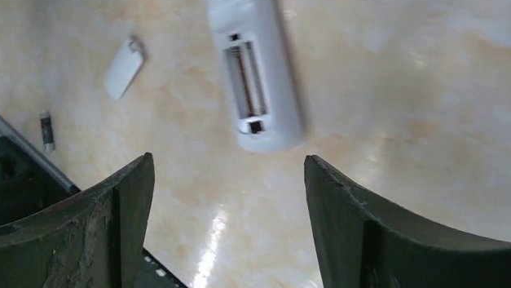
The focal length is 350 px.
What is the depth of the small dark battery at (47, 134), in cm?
39.6
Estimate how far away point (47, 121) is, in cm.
38.8
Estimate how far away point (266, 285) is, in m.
0.26
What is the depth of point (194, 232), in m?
0.29
